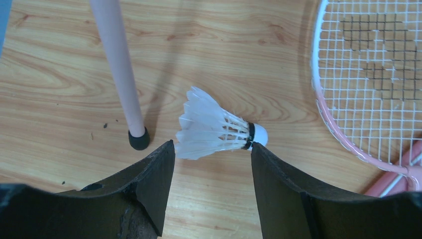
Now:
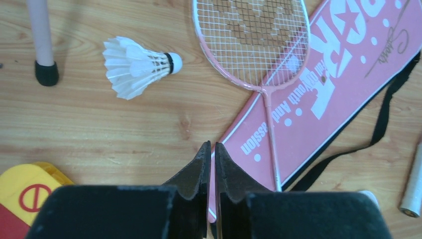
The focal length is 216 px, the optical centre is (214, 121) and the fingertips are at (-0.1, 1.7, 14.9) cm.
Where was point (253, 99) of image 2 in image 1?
[389, 180]
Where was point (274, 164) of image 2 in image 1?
out of view
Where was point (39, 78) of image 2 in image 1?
[132, 145]
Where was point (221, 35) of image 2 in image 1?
[351, 87]
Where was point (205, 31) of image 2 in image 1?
[326, 82]
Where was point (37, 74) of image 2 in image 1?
[130, 142]
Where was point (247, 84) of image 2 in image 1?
[381, 164]
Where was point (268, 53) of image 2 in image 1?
out of view
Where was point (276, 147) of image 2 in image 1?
out of view
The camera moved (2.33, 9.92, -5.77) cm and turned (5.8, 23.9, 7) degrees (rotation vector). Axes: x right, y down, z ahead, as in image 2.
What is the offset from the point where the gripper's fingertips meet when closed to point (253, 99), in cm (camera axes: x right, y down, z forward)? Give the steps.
Match in image 1: (389, 180)
Lens distortion: small
Without the rotation = (389, 180) rotated by (-5.8, -23.9, -7) degrees = (280, 177)
Parallax in y = 177 - 99 = 78 px
Pixels from centre = 177 - 121 = 56 px
Depth = (focal length * move down - pixels from centre * move ahead) / parallax = (216 * 9.92 - 56 * (-5.77)) / 78 = (2142.72 - (-323.12)) / 78 = 2465.84 / 78 = 31.6 cm
Right of the camera = (x - centre x) * depth / focal length = (253 - 214) * 31.6 / 216 = 5.7 cm
Down from the camera = (y - centre y) * depth / focal length = (99 - 121) * 31.6 / 216 = -3.2 cm
Offset = (right, down, depth) - fingertips = (5.7, -3.2, 31.6) - (-0.1, 1.7, 14.9) = (5.8, -4.9, 16.7) cm
Would the fingertips close on that exact spot? no
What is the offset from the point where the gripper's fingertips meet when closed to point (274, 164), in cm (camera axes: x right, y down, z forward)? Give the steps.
Match in image 1: out of view, so can't triangulate
Depth ~ 30.0 cm
Right of the camera = (x - centre x) * depth / focal length = (274 - 214) * 30.0 / 216 = 8.3 cm
Down from the camera = (y - centre y) * depth / focal length = (164 - 121) * 30.0 / 216 = 6.0 cm
Offset = (right, down, depth) - fingertips = (8.3, 6.0, 30.0) - (-0.1, 1.7, 14.9) = (8.4, 4.3, 15.1) cm
Would the fingertips close on that exact spot? no
